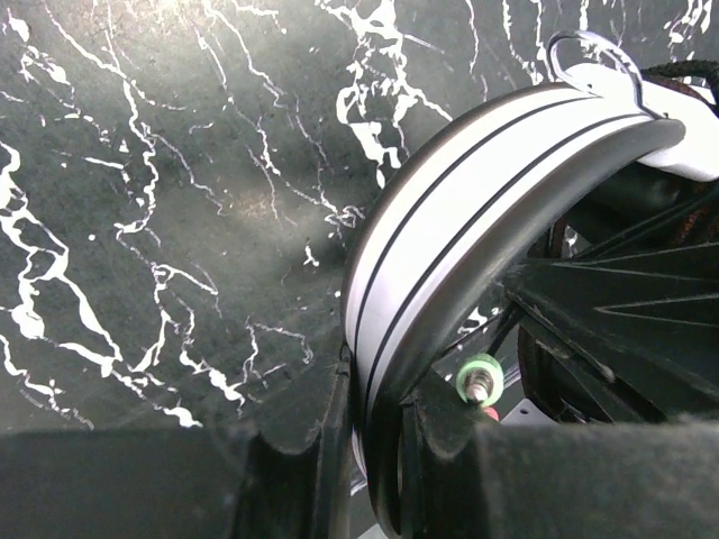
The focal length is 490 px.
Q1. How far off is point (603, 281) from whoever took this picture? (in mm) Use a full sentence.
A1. Measured from the camera, point (603, 281) is 156 millimeters away.

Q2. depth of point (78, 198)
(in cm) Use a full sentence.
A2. In this image, the depth of point (78, 198) is roughly 26.1 centimeters.

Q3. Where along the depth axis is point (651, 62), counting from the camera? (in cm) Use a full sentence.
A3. In camera coordinates, point (651, 62) has a depth of 37.3 centimeters.

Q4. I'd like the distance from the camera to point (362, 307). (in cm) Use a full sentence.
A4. Relative to the camera, point (362, 307) sits at a depth of 11.4 centimeters.

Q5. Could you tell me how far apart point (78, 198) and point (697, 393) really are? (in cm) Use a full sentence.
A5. The real-world distance between point (78, 198) and point (697, 393) is approximately 28.1 centimeters.

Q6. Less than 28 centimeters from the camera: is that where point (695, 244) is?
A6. Yes.

